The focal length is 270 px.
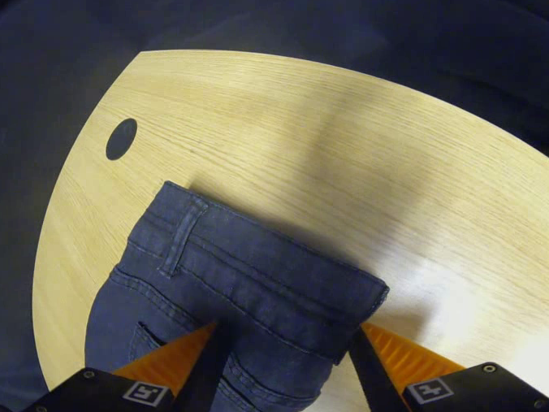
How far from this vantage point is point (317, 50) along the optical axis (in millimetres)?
480

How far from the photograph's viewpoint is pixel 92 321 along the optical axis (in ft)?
0.55

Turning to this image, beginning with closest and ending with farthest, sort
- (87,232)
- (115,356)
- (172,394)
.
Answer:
(172,394) → (115,356) → (87,232)

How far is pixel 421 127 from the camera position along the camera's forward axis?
14.9cm

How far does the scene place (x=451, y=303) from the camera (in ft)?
0.39

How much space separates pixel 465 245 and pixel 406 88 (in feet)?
0.44

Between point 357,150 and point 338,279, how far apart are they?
9.5 cm

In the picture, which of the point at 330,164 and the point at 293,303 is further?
the point at 330,164

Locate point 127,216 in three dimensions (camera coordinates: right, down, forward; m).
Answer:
(-0.144, 0.010, 0.224)

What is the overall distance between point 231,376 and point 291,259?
8.8cm

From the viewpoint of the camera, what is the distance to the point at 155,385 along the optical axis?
0.06 metres

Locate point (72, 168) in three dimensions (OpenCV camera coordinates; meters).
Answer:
(-0.301, -0.068, 0.297)

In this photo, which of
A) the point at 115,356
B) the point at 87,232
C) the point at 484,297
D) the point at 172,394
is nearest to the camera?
the point at 172,394

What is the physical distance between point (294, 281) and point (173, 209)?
0.10 metres

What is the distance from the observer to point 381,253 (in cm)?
14.1

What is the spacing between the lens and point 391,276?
13.6 cm

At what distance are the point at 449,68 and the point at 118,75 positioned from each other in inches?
30.07

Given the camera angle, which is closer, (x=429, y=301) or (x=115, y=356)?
(x=429, y=301)

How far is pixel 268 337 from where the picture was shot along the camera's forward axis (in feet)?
0.40

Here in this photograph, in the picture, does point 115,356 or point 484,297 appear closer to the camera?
point 484,297

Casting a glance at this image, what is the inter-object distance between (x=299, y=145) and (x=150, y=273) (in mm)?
145

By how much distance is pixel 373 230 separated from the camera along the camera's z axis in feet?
0.48

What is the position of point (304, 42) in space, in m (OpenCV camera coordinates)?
(0.060, -0.403, 0.455)
